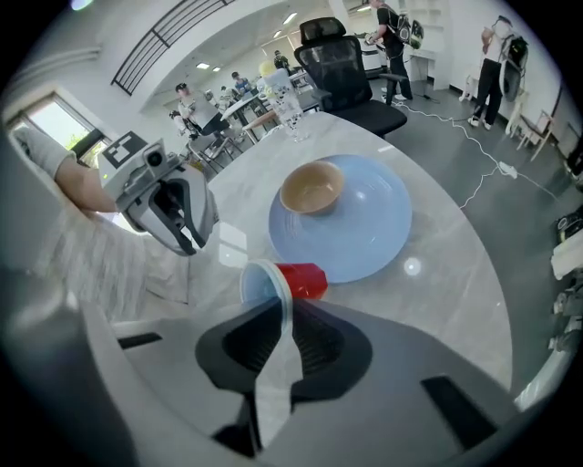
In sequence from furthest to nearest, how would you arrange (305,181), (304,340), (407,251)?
(305,181) > (407,251) > (304,340)

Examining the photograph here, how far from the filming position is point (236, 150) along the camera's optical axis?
241.5 cm

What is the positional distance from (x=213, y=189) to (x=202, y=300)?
1.396ft

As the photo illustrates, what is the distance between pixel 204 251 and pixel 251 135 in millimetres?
1027

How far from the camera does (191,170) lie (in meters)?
0.141

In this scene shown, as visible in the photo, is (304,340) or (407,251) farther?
(407,251)

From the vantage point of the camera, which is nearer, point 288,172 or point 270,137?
point 288,172

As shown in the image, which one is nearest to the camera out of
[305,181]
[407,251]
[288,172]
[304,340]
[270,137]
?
[304,340]

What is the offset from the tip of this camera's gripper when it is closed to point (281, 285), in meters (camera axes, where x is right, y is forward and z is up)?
(0.000, 0.005, 0.007)

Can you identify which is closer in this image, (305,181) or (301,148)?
(305,181)

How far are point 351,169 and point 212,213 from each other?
0.868 feet

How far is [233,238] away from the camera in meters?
0.350

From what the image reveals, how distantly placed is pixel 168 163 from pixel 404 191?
13.43 inches

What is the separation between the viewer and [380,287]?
0.581ft

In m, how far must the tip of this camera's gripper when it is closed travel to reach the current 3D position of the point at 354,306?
0.147

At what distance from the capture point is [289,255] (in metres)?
0.232

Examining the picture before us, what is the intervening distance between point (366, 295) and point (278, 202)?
238 millimetres

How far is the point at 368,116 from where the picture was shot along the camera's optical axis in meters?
0.737

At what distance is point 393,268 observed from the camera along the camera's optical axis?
0.178 metres

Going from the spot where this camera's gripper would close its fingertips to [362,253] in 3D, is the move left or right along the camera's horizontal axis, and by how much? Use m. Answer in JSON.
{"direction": "right", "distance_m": 0.120}

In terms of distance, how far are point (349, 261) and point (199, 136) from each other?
9.171ft

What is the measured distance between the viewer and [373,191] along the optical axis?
8.83 inches

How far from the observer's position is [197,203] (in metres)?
0.121

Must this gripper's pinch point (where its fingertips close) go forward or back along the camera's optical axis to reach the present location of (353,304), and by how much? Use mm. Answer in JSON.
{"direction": "forward", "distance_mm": 79}

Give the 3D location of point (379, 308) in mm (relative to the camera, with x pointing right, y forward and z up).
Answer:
(134, 166, -116)

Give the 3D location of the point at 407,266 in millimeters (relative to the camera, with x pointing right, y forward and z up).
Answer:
(182, 168, -55)

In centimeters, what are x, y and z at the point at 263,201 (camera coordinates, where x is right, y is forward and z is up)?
(-6.6, 35.3, 7.7)
